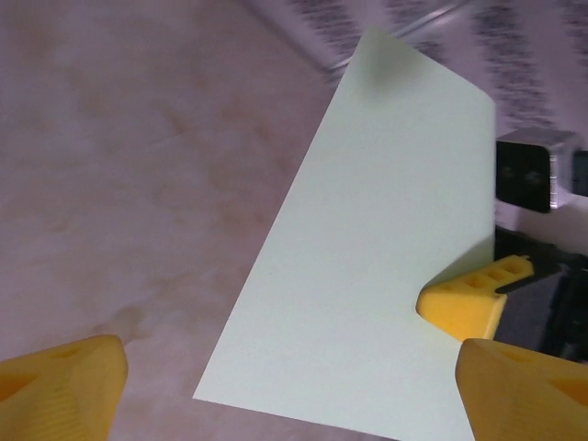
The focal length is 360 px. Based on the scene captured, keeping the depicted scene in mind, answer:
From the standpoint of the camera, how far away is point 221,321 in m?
0.325

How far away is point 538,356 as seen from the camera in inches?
3.13

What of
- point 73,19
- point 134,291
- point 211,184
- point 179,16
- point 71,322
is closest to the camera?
point 71,322

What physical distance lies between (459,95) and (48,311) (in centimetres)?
25.2

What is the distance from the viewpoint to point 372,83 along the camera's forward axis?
159mm

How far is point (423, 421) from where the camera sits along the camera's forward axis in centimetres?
21.5

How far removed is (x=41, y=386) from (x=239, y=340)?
0.118 metres

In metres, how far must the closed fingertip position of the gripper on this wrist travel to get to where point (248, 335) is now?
0.089

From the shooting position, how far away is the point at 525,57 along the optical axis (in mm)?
681

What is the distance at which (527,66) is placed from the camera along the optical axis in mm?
679

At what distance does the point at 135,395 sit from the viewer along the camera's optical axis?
238mm

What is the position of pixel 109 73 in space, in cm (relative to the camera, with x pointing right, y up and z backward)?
(-14.8, 12.5, -29.8)

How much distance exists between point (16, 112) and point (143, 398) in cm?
20.3

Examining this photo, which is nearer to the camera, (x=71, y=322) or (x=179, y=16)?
(x=71, y=322)

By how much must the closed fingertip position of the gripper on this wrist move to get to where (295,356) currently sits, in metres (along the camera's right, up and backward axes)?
(0.003, -0.034, -0.090)

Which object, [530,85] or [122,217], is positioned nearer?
[122,217]

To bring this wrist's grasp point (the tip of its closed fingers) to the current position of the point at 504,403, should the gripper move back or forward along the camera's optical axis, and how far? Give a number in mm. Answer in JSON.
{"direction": "back", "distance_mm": 18}

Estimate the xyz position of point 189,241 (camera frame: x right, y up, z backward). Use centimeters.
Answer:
(-8.7, -1.6, -32.1)

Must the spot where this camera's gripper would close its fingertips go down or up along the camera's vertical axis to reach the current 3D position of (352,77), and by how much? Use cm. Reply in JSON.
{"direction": "up", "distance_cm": 9.7}

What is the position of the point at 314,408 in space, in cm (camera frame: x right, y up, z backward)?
(1.4, -9.9, -19.3)

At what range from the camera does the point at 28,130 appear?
229mm

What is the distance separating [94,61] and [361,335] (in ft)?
0.951

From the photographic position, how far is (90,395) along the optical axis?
3.14 inches

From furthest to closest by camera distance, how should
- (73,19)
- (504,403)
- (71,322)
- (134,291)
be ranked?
(73,19)
(134,291)
(71,322)
(504,403)

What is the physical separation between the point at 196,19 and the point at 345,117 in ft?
1.198

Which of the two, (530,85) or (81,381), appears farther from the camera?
(530,85)
